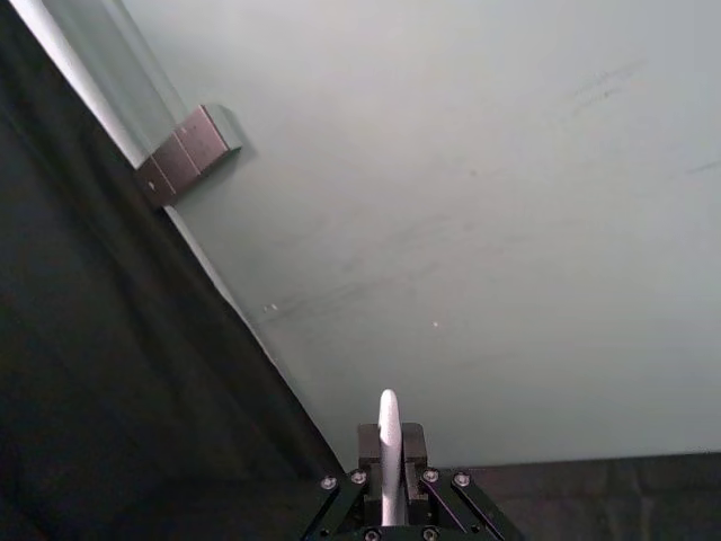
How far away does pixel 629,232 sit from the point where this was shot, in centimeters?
~58.8 cm
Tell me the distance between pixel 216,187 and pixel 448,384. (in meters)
~0.583 m
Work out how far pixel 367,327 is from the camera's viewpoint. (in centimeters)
~85.1 cm
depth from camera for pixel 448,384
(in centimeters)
~82.7 cm
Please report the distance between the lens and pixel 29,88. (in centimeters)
~82.8 cm
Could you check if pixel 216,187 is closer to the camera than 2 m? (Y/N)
Y
